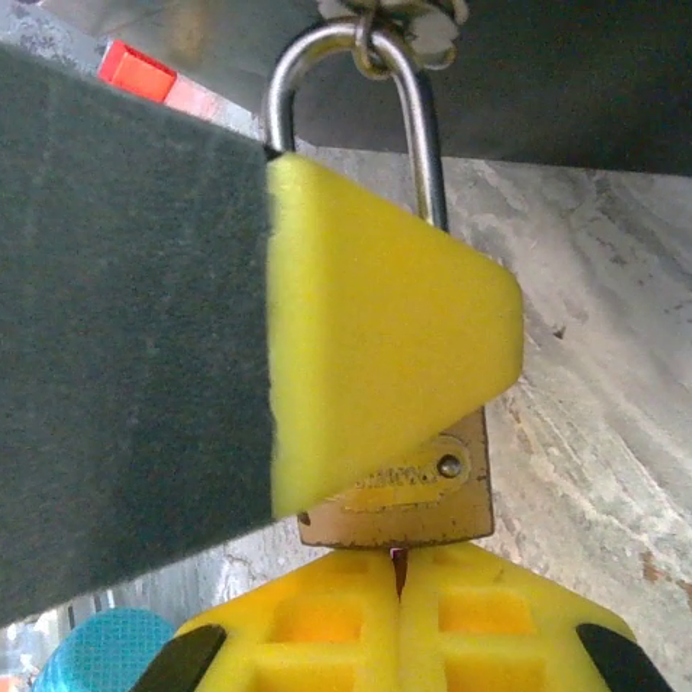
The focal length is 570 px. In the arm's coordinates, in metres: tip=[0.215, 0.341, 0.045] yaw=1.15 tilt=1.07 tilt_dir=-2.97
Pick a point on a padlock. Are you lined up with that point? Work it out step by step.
Padlock: at (431, 496)
Where the gripper would land, going straight down: (400, 563)
Gap right in the picture ≈ 0.017 m
Gap up in the picture ≈ 0.009 m
Picture right, in the arm's axes = (cos(yaw), sin(yaw)) = (cos(1.15), sin(1.15)) = (0.408, 0.913)
Picture up, in the arm's axes = (-sin(yaw), cos(yaw)) = (-0.913, 0.408)
Move = gap right × picture right + gap up × picture up = 0.017 × (0.408, 0.913) + 0.009 × (-0.913, 0.408) = (-0.001, 0.019) m
New position = tip + move = (0.215, 0.341) + (-0.001, 0.019) = (0.214, 0.360) m
Distance to move = √((-0.001)² + 0.019²) = 0.019 m
Lined up (within 0.02 m)? 0.019 < 0.02, so yes
